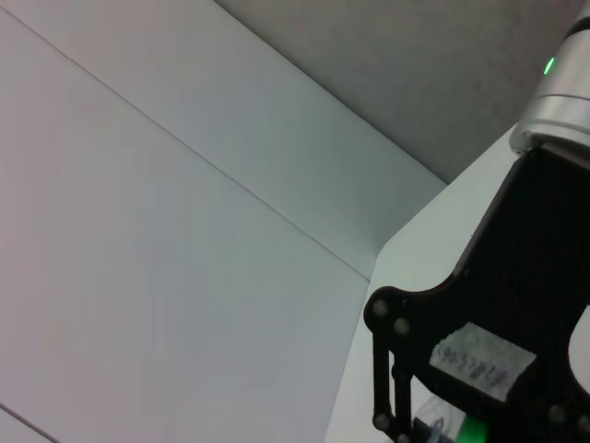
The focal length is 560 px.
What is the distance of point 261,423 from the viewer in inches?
24.18

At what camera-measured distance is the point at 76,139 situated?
0.710m

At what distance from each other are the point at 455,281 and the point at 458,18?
0.841 metres

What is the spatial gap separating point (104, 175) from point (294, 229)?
274mm

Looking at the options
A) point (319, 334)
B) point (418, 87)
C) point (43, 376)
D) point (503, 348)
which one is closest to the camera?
point (503, 348)

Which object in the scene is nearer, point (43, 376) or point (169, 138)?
point (43, 376)

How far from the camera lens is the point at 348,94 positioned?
1094 millimetres

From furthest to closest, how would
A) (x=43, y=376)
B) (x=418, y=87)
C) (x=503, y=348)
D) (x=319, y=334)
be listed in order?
1. (x=418, y=87)
2. (x=319, y=334)
3. (x=43, y=376)
4. (x=503, y=348)

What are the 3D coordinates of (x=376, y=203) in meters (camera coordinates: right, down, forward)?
(0.152, -0.036, 0.973)

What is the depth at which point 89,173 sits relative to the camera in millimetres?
690

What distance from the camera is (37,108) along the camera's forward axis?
27.78 inches

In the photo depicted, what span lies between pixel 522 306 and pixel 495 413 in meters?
0.036

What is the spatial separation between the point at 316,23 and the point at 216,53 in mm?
195

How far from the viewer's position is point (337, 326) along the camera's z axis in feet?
2.473

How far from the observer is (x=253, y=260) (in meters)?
0.744

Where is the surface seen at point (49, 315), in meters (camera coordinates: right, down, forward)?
(-0.238, 0.091, 0.563)

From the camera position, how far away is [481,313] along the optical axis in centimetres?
19.2

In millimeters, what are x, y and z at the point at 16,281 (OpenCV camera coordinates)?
(-272, 58, 566)

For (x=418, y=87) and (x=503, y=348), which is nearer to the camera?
(x=503, y=348)

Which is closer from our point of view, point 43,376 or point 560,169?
point 560,169

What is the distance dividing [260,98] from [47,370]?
593 millimetres

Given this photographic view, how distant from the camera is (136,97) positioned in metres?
0.814

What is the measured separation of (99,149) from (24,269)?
20.1 cm
